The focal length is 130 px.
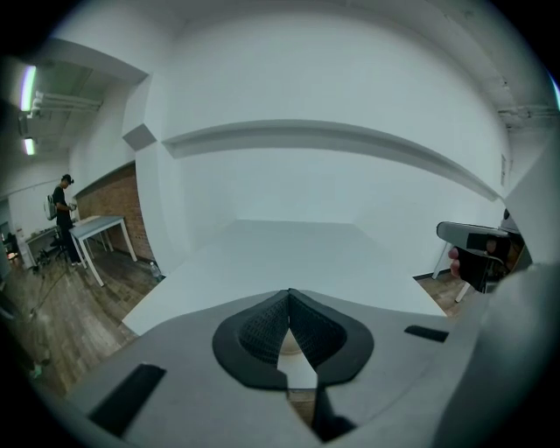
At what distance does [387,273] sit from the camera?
465 millimetres

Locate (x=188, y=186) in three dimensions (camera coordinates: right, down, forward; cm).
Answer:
(-91.5, -34.2, 106.4)

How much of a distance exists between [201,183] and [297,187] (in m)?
0.856

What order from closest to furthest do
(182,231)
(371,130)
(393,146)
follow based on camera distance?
(371,130) → (393,146) → (182,231)

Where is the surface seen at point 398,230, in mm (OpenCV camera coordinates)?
(1148, 78, 1099)

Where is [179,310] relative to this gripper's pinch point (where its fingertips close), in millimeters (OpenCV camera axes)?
(-339, 221, 194)

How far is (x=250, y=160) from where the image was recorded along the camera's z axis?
96.9 cm

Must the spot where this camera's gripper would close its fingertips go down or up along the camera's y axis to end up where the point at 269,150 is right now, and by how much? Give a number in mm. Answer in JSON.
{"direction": "up", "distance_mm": 615}

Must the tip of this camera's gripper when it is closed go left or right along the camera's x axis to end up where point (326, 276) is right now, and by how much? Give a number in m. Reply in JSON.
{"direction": "right", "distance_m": 0.151}

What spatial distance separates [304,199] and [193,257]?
85.7 centimetres

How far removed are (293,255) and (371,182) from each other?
91.0 centimetres

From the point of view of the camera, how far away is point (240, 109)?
0.721 metres

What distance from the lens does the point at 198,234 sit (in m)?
1.223

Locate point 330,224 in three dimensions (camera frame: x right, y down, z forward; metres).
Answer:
(0.369, 0.013, 1.053)

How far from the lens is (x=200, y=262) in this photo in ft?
1.754

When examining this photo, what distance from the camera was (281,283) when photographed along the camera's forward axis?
450 mm

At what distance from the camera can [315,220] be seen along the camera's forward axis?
1.098 m

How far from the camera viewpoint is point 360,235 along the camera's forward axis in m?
0.845

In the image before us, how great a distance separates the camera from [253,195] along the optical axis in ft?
3.480

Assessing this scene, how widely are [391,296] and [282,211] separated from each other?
2.990 ft

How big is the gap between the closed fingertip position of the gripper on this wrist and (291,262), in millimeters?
477

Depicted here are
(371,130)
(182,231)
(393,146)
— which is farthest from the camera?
(182,231)

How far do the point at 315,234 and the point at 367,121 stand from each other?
2.907 ft

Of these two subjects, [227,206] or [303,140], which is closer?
[303,140]

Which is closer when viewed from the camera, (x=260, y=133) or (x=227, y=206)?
(x=260, y=133)

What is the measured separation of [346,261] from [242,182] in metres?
0.933

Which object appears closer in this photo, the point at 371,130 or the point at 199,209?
the point at 371,130
